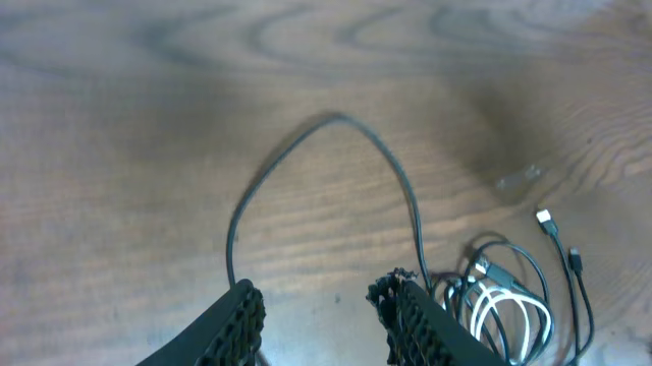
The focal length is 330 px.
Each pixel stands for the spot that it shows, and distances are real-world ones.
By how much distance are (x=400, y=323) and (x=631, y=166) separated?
619 millimetres

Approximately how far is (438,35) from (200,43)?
0.290 metres

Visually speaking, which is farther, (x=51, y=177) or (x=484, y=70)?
(x=484, y=70)

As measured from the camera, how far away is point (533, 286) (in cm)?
38.4

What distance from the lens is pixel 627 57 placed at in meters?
0.583

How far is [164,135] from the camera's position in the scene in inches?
10.77

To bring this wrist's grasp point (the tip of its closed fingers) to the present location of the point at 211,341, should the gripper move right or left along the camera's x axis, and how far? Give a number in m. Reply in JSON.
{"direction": "left", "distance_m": 0.021}

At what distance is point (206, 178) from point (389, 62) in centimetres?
24.1

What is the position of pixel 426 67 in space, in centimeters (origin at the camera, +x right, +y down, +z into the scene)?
(11.8, -14.0, 39.8)

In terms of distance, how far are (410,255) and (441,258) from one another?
0.039 metres

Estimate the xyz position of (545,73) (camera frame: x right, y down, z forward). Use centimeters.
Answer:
(32.1, -16.3, 48.5)

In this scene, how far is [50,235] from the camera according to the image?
23.1 centimetres

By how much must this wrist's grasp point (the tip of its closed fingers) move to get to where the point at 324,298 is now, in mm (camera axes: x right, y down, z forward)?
(-3, 68, 197)

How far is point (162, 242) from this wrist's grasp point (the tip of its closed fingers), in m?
0.206

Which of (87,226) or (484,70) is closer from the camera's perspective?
(87,226)

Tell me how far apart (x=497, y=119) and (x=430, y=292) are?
0.796 feet

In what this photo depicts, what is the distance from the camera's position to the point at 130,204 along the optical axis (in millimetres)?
254

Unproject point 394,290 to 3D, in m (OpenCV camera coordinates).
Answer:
(0.020, 0.032, 0.098)

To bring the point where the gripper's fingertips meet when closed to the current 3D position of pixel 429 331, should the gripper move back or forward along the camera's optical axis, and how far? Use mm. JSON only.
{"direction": "back", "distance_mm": 26}

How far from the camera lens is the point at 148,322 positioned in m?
0.241

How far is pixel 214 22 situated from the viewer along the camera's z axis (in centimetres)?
31.2

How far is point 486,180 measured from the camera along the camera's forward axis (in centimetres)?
39.4

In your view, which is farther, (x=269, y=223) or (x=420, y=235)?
(x=420, y=235)

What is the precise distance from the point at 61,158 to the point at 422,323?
0.927ft

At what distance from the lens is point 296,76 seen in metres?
0.332

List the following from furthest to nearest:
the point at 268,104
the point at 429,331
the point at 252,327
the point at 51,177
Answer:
the point at 268,104 → the point at 51,177 → the point at 252,327 → the point at 429,331

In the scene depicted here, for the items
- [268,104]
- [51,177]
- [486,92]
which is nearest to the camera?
[51,177]
